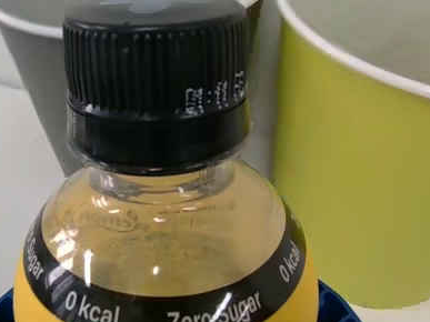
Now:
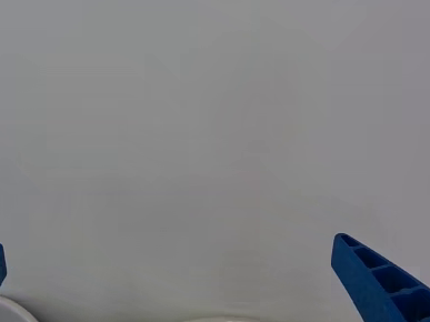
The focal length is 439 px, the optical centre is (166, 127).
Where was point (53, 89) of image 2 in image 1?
out of view
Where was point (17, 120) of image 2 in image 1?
out of view
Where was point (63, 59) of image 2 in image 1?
out of view
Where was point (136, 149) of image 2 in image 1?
out of view
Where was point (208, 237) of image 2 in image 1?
out of view
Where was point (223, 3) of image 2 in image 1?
out of view
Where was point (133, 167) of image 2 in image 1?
out of view
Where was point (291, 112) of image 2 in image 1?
out of view
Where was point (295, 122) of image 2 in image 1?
out of view
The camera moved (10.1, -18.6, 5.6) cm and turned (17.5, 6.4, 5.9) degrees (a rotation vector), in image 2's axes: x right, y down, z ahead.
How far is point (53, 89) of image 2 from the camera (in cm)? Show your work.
Match in image 1: out of view, so can't triangulate
Depth by eye ≈ 27.4 cm
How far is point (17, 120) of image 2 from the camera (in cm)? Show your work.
Match in image 1: out of view, so can't triangulate
Depth by eye ≈ 28.6 cm
